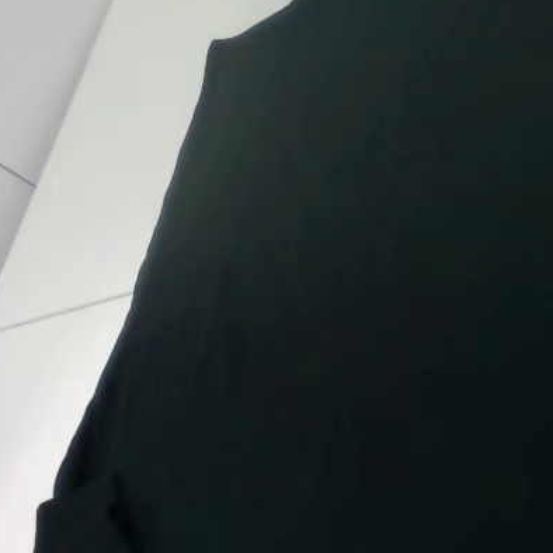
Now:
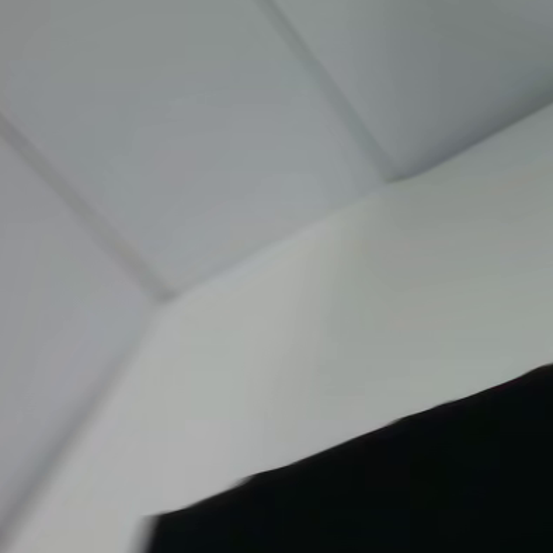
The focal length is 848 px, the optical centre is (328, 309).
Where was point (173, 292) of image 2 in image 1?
out of view
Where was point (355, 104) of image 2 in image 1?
out of view
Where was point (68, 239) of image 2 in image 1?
out of view
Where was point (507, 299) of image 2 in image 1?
out of view
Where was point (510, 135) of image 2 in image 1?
out of view
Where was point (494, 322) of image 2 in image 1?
out of view
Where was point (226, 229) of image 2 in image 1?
out of view
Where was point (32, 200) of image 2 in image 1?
out of view
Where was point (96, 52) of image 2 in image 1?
out of view
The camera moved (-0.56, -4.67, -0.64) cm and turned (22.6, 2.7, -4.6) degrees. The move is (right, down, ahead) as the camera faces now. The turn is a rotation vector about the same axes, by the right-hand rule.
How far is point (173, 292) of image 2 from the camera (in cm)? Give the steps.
In image 1: out of view, so can't triangulate
Estimated depth ≈ 110.4 cm
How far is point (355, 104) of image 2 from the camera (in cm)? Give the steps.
In image 1: out of view, so can't triangulate
Estimated depth ≈ 89.3 cm
